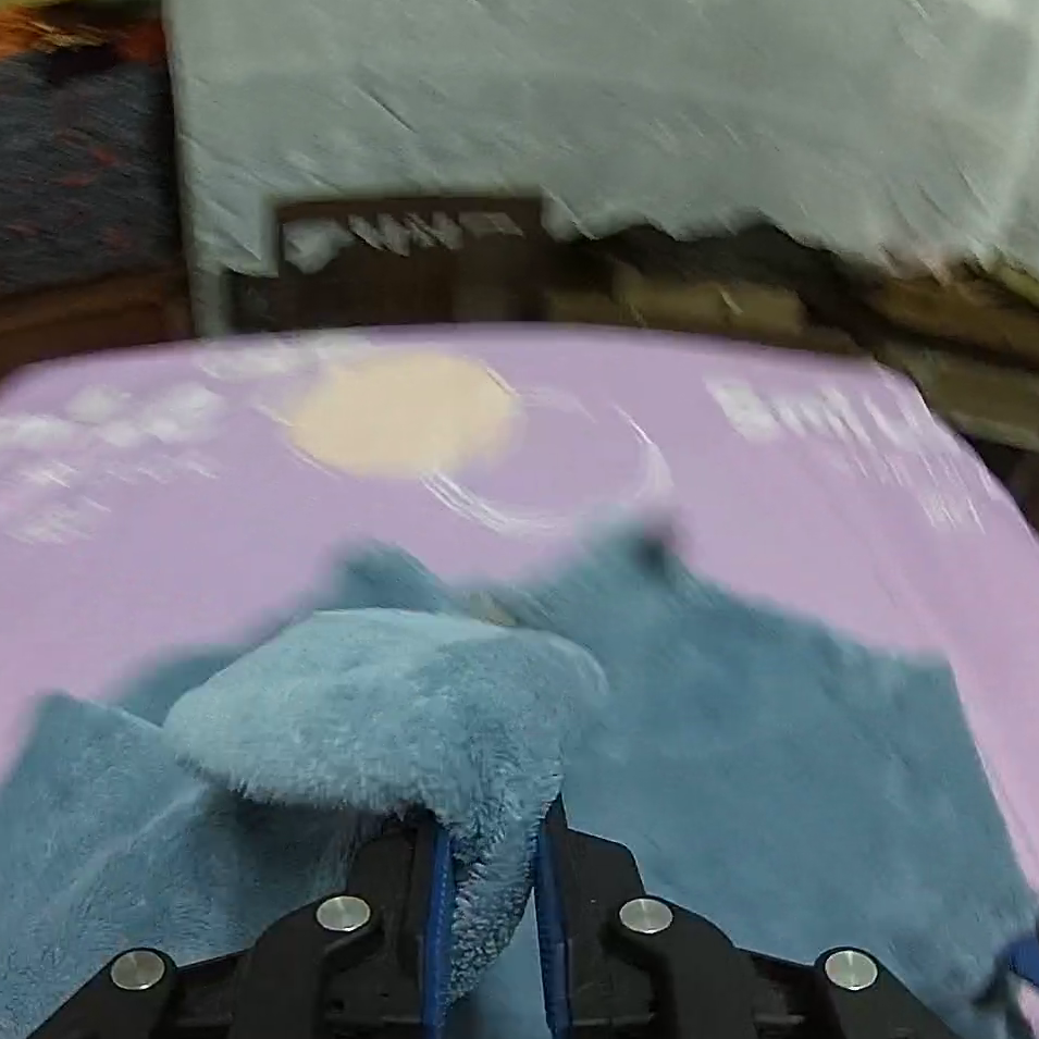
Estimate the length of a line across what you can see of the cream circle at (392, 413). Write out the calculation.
Real size ≈ 15.8 cm
Endpoints: (289, 413), (519, 413)
Size in the image = 519 - 289 = 230 px
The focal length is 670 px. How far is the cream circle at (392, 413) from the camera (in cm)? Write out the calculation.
Depth = focal length · real size / size in the image = 670 · 15.8 / 230 = 46.0 cm
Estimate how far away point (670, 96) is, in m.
0.757
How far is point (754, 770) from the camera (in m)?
0.232
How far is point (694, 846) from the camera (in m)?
0.208
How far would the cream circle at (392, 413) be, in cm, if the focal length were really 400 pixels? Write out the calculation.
Depth = focal length · real size / size in the image = 400 · 15.8 / 230 = 27.5 cm
